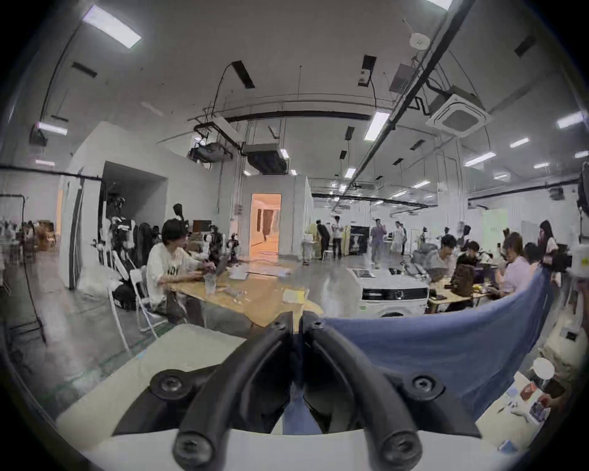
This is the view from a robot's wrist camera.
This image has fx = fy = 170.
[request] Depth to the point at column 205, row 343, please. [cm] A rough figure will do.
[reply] approximately 77 cm
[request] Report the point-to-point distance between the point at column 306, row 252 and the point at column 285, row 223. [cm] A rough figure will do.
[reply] approximately 127 cm
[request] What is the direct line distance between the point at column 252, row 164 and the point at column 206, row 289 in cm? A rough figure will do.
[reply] approximately 506 cm
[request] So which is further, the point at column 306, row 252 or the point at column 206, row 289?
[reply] the point at column 306, row 252
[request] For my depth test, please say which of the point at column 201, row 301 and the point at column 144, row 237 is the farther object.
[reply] the point at column 144, row 237
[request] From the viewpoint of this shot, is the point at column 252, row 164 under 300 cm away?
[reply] no
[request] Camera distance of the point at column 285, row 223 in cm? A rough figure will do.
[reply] approximately 618 cm
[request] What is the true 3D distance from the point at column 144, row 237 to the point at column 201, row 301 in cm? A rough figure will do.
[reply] approximately 328 cm
